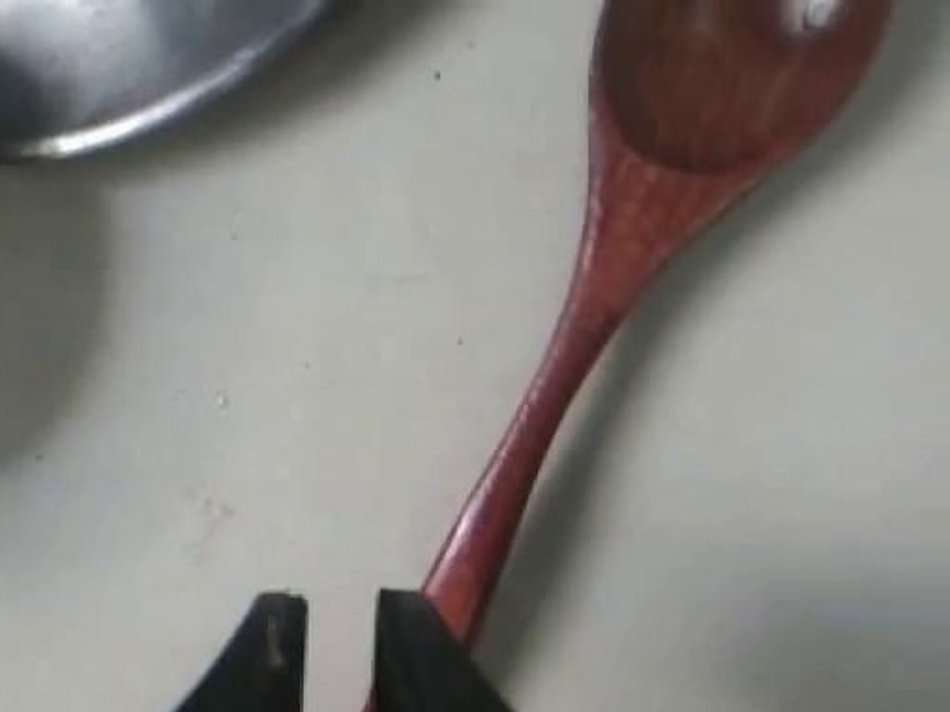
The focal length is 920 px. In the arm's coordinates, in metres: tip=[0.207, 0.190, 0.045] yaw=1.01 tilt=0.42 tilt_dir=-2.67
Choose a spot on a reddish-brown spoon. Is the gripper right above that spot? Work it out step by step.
Reddish-brown spoon: at (711, 89)
Going straight down, the gripper lands at: (431, 562)
Error right in the image ≈ 0.039 m
Error up in the image ≈ 0.077 m
Image right, in the arm's axes = (cos(yaw), sin(yaw)) = (cos(1.01), sin(1.01)) = (0.532, 0.847)
Image up, in the arm's axes = (-sin(yaw), cos(yaw)) = (-0.847, 0.532)
Move = error right · image right + error up · image up = 0.039 · (0.532, 0.847) + 0.077 · (-0.847, 0.532) = (-0.044, 0.074) m
New position = tip + move = (0.207, 0.190) + (-0.044, 0.074) = (0.163, 0.264) m
Length of the move = √((-0.044)² + 0.074²) = 0.086 m
Lined up (within 0.02 m)? 0.086 ≥ 0.02, so no
